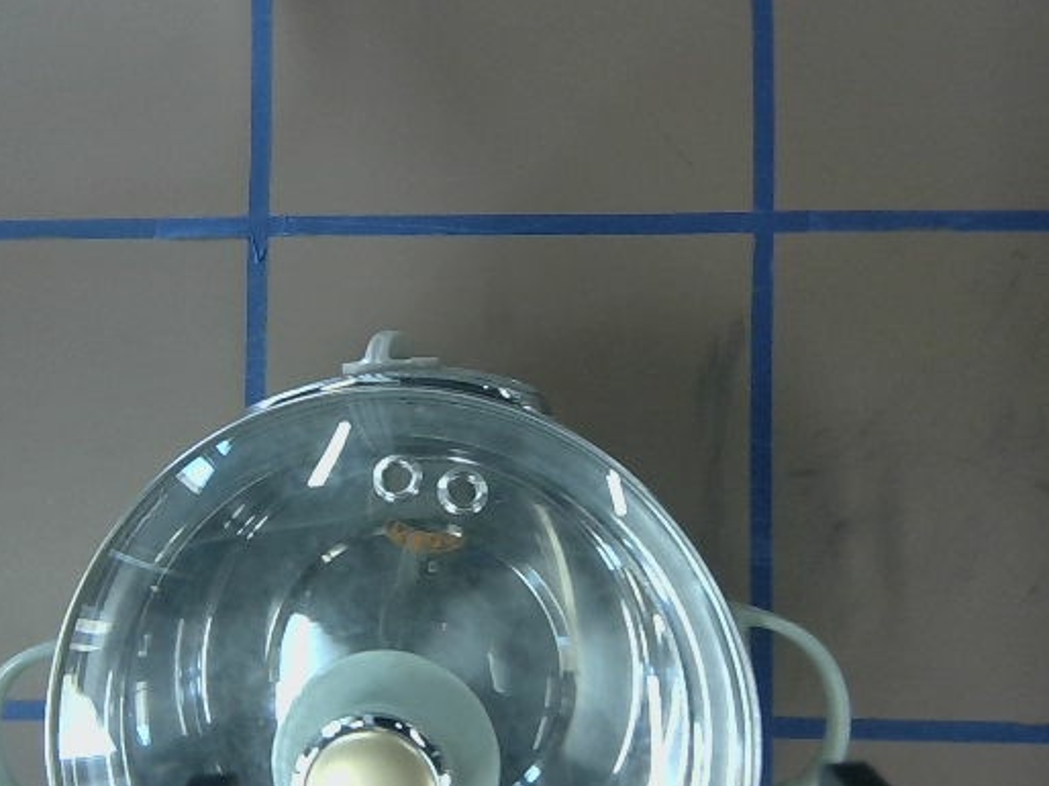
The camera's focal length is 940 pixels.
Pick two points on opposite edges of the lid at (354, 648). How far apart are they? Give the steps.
Actual size ≈ 23.1 cm
Opposite edges: (60, 648), (739, 648)
Size in the image = 739 − 60 = 679 px
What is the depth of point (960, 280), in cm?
44.2
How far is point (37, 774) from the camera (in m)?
0.466
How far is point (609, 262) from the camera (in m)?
0.452
